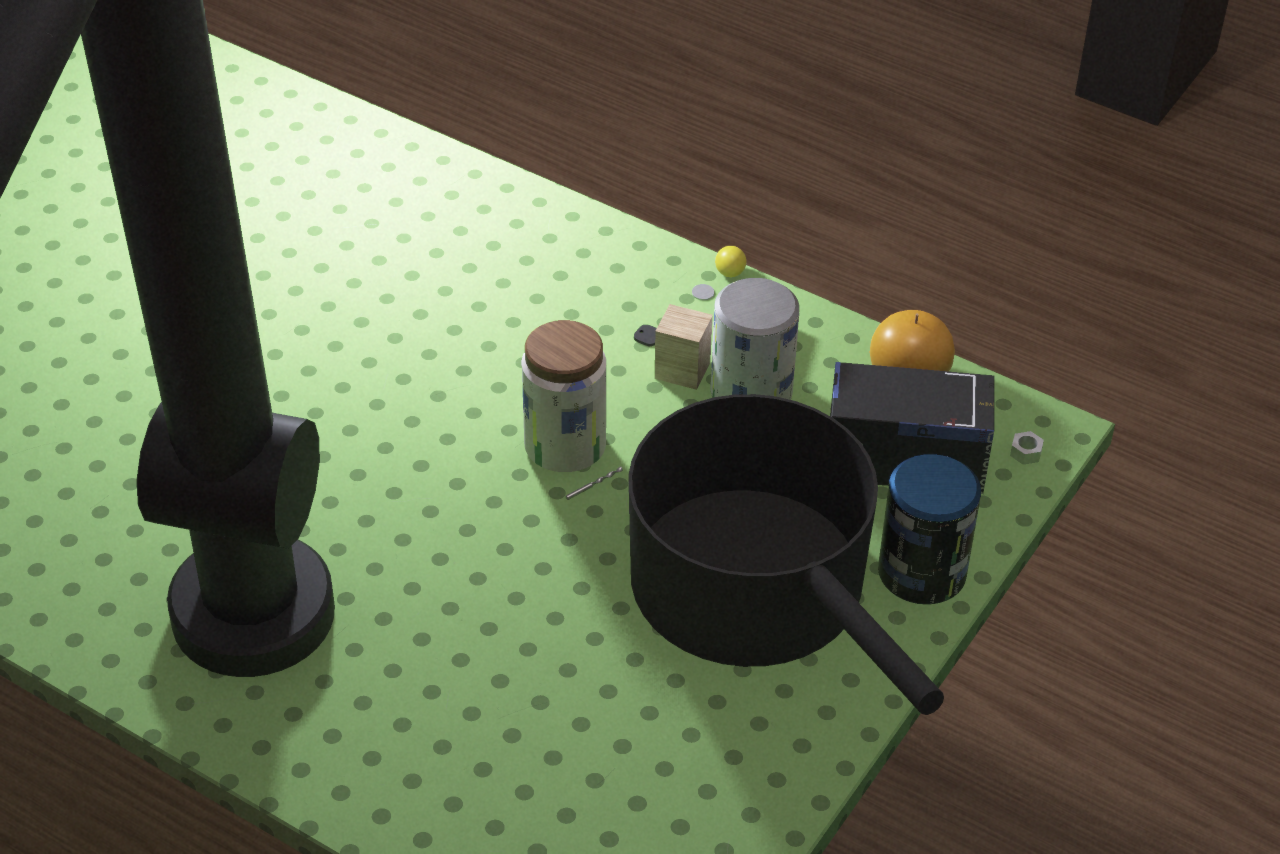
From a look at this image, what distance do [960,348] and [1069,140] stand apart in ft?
1.612

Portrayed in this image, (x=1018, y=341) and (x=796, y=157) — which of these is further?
(x=796, y=157)

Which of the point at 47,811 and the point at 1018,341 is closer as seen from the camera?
the point at 47,811

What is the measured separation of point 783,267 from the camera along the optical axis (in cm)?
318.7

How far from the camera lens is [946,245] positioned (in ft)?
10.577

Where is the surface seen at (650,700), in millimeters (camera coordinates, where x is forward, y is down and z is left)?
(1837, 218, -8)

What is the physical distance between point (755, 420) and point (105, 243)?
692 millimetres

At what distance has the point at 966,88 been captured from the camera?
3478mm

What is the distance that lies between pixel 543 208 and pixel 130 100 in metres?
0.841

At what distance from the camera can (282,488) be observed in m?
1.724

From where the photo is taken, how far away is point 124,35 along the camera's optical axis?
4.628 ft

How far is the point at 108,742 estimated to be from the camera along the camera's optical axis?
102.54 inches

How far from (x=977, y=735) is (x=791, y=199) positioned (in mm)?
961

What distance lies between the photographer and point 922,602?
6.245 ft

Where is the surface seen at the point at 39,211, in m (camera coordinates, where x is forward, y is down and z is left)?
(2.246, -0.210, 0.585)

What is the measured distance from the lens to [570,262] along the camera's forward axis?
2204 millimetres

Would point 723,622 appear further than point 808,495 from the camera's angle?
No
